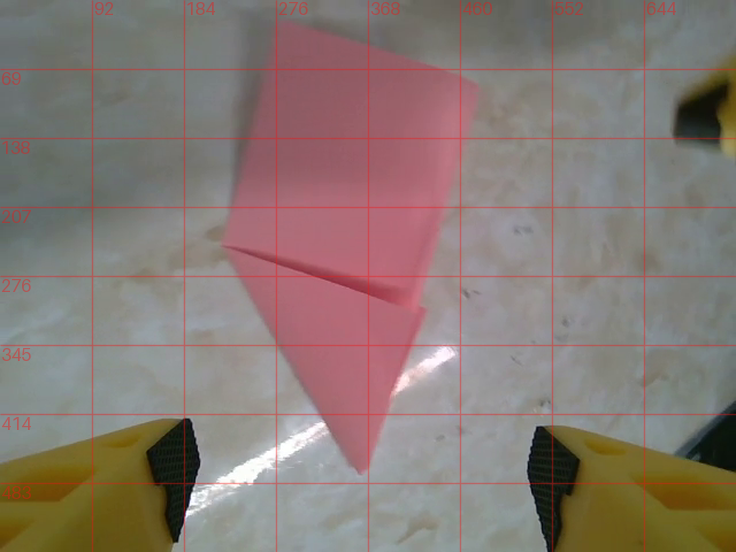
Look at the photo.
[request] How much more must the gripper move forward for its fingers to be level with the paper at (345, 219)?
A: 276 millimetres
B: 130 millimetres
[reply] B
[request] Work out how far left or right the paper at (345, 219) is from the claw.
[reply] Left by 9 millimetres
